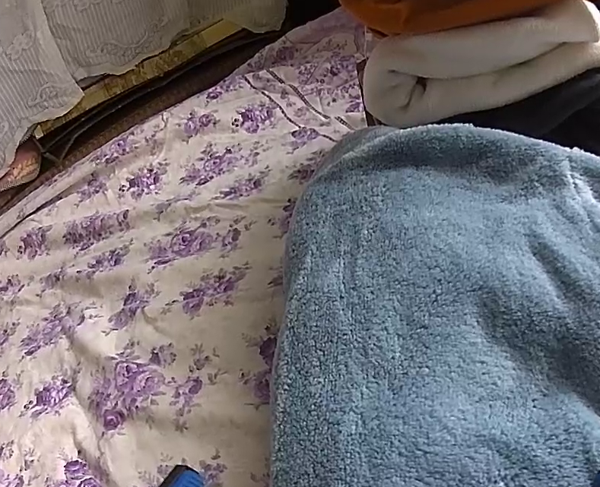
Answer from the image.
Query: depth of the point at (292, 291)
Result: 18.9 cm
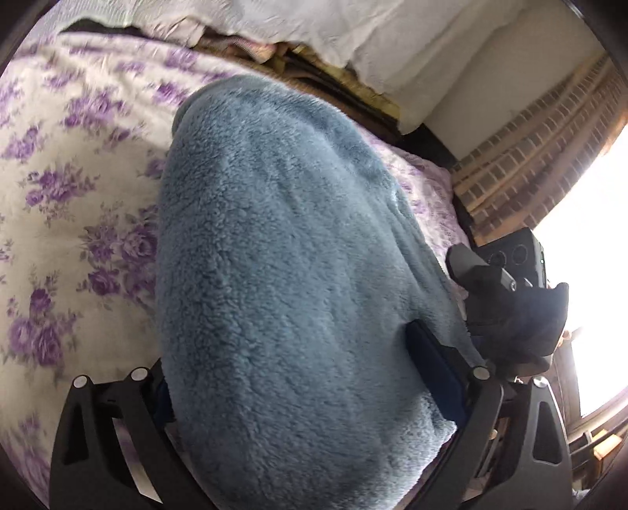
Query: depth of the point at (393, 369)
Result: 8.2 cm
